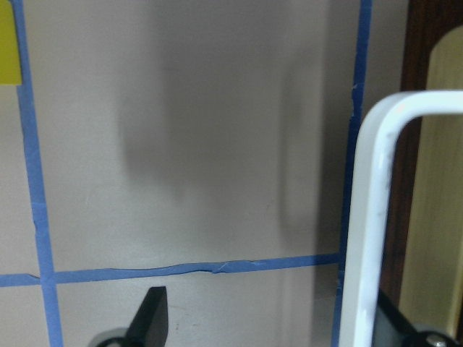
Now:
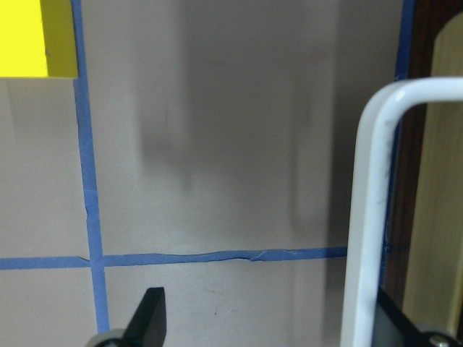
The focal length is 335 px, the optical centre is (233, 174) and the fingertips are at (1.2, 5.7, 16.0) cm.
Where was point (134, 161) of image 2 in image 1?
[85, 172]
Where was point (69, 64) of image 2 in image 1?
[11, 70]
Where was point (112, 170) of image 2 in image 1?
[62, 181]
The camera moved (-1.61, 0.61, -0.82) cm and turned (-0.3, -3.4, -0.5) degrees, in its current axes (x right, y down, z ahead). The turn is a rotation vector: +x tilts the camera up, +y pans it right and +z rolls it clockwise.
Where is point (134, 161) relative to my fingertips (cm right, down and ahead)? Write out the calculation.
In image 1: (85, 172)
Lens distortion: small
With the camera's turn undone = (85, 172) rotated by (0.3, 3.4, 0.5) degrees = (108, 169)
Disparity in x = 108 - 134 = -26 px
Pixels from centre = 108 - 233 = -125 px
Depth = (focal length * move right - pixels from centre * move ahead) / disparity = (335 * (-1.61) - (-125) * (-0.82)) / (-26) = (-539.35 - 102.5) / (-26) = -641.85 / (-26) = 24.7 cm
Right of the camera = (x - centre x) * depth / focal length = (134 - 233) * 24.7 / 335 = -7.3 cm
Down from the camera = (y - centre y) * depth / focal length = (161 - 174) * 24.7 / 335 = -1.0 cm
Offset = (right, down, depth) - fingertips = (-7.3, -1.0, 24.7) - (1.2, 5.7, 16.0) = (-8.5, -6.7, 8.7) cm
Between the fingers? no
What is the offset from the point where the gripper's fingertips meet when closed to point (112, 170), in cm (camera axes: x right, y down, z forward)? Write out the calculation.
In image 1: (62, 181)
Lens distortion: small
With the camera's turn undone = (62, 181) rotated by (0.3, 3.4, 0.5) degrees = (86, 178)
Disparity in x = 86 - 112 = -26 px
Pixels from centre = 86 - 233 = -147 px
Depth = (focal length * move right - pixels from centre * move ahead) / disparity = (335 * (-1.61) - (-147) * (-0.82)) / (-26) = (-539.35 - 120.54) / (-26) = -659.89 / (-26) = 25.4 cm
Right of the camera = (x - centre x) * depth / focal length = (112 - 233) * 25.4 / 335 = -9.2 cm
Down from the camera = (y - centre y) * depth / focal length = (170 - 174) * 25.4 / 335 = -0.3 cm
Offset = (right, down, depth) - fingertips = (-9.2, -0.3, 25.4) - (1.2, 5.7, 16.0) = (-10.4, -6.0, 9.4) cm
Between the fingers? no
